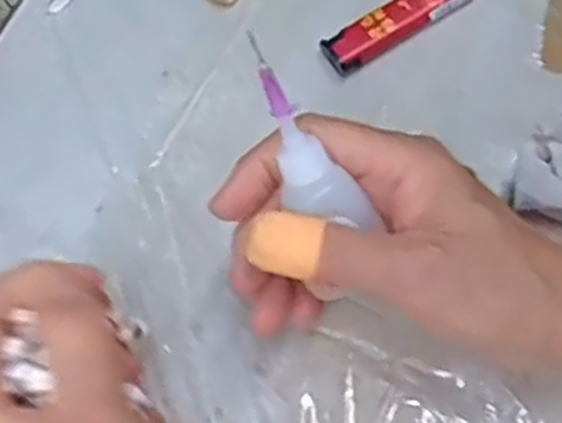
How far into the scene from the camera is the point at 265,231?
0.295 metres

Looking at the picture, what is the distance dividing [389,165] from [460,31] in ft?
0.431

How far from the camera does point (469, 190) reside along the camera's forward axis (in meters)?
0.292

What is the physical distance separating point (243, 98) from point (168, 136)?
38 millimetres

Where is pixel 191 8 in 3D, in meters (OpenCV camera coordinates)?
(-0.042, -0.097, 0.429)

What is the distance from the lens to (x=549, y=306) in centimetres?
28.0

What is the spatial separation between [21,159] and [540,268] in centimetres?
24.3

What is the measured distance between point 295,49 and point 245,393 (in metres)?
0.160

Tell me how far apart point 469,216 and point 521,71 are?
13.2 cm

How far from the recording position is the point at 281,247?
29.5 cm

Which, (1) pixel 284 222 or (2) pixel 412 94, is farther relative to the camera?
(2) pixel 412 94

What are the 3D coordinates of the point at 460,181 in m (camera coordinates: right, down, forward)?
(0.061, -0.010, 0.294)

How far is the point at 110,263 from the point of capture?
0.384 metres

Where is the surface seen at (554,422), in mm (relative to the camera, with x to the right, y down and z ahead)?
(107, 83, 334)

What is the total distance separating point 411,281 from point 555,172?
99 millimetres

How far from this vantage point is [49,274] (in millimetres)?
301

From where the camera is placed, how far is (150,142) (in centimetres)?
40.7

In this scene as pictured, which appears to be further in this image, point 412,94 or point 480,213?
point 412,94

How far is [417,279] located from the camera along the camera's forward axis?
282 mm

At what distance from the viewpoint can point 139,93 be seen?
0.418m
